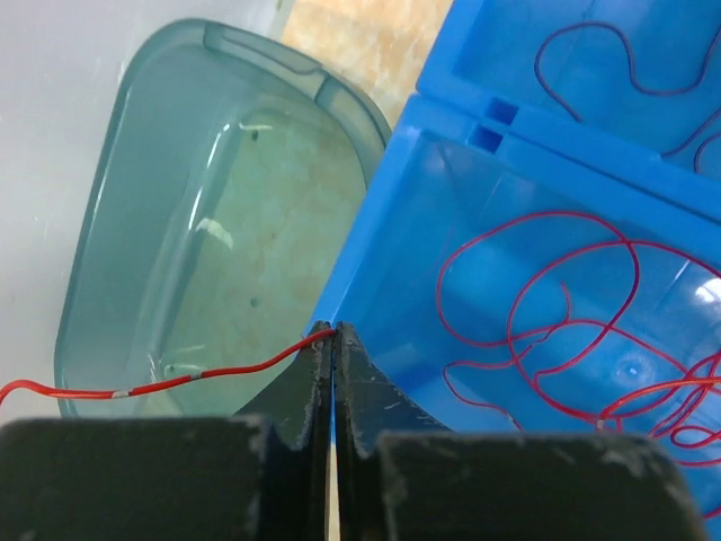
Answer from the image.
Along the camera's viewing axis, the surface at (x=442, y=301) is 302 mm out.
The segment joining the surface at (x=142, y=291) and the surface at (x=527, y=266) has a length of 346 mm.
The distance separating the surface at (x=311, y=375) and the surface at (x=442, y=301) is roughly 213 mm.
The distance of the surface at (x=219, y=213) from the surface at (x=651, y=71) is about 315 mm.
